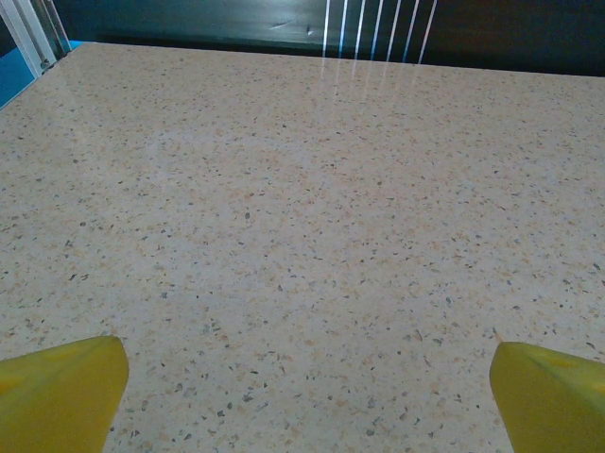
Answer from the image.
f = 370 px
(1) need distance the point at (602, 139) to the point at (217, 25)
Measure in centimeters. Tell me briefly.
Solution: Roughly 39.7 cm.
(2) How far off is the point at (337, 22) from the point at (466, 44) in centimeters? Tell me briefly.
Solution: They're about 14.7 cm apart.
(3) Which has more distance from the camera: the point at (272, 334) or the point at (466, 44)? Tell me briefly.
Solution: The point at (466, 44) lies farther out.
